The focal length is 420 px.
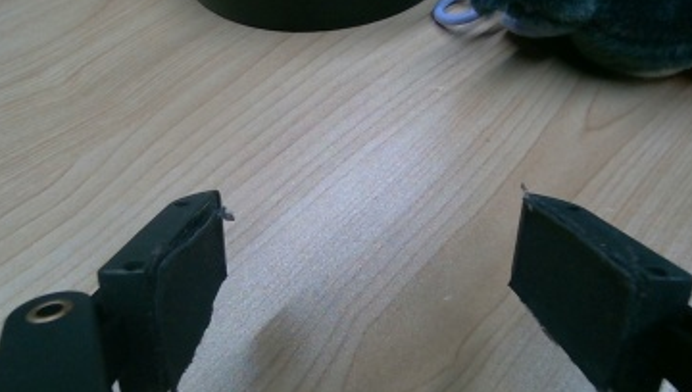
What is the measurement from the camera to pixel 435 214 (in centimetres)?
13.6

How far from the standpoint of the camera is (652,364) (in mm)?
68

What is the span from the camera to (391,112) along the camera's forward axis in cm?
16.1

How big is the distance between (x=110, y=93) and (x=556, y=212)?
0.566ft

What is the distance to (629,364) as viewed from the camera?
0.222 ft

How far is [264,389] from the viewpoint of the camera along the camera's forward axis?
0.109 meters

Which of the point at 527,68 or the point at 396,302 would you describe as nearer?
the point at 396,302

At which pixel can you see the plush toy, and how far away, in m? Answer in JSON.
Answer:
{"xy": [623, 10], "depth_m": 0.140}

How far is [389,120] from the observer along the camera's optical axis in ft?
0.519

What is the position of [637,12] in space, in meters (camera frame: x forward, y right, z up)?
(0.139, 0.095, 0.060)

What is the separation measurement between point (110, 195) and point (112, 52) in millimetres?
82

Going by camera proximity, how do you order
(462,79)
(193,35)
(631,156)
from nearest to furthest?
(631,156) → (462,79) → (193,35)

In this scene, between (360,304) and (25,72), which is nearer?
(360,304)

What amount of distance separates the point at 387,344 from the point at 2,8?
0.255 m

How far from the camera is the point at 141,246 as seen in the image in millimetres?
71

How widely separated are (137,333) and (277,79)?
0.128 metres

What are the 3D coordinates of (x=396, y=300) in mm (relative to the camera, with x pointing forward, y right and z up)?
(121, 15, -30)

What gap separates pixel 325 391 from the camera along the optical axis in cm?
10.8
